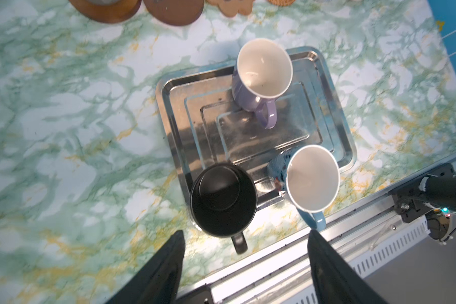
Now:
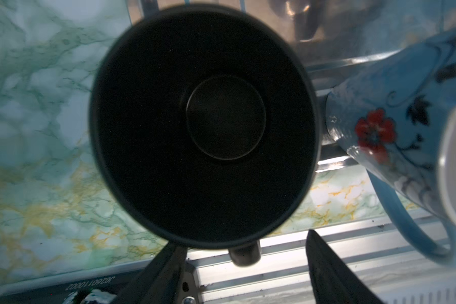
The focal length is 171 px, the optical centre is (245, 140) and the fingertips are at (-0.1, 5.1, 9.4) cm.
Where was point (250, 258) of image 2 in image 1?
[242, 249]
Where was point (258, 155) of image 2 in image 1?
[238, 203]
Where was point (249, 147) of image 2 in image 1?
[232, 202]
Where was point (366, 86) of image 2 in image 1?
[274, 164]
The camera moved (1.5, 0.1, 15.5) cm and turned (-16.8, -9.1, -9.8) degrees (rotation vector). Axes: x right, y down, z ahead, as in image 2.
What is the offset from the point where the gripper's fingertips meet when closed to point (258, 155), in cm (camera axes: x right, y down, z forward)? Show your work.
In image 1: (238, 203)
Lens distortion: small
Without the rotation = (238, 203) rotated by (16.8, 9.1, 9.8) degrees = (259, 151)
Shift in y = 151 - 155 = -4 px, too small to triangulate
Estimated depth ~ 14.1 cm
Right of the camera = (x - centre x) * depth / focal length = (258 - 245) * 14.1 / 171 = 1.1 cm
Down from the camera = (y - centre y) * depth / focal length = (155 - 140) * 14.1 / 171 = 1.2 cm
Offset = (right, down, depth) - fingertips = (1.1, 1.2, 14.1) - (-0.1, 5.1, 9.4) = (1.2, -3.9, 4.7) cm
Between the fingers? no
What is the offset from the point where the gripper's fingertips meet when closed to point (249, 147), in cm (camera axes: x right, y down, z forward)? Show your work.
In image 1: (232, 202)
Lens distortion: small
Without the rotation = (232, 202) rotated by (16.8, 9.1, 9.8) degrees = (254, 149)
Shift in x = 254 - 249 = 5 px, too small to triangulate
Estimated depth ~ 15.0 cm
Right of the camera = (x - centre x) * depth / focal length = (249 - 245) * 15.0 / 171 = 0.4 cm
Down from the camera = (y - centre y) * depth / focal length = (147 - 140) * 15.0 / 171 = 0.6 cm
Offset = (right, down, depth) - fingertips = (0.4, 0.6, 15.0) - (-0.1, 5.1, 9.4) = (0.5, -4.5, 5.6) cm
Between the fingers? no
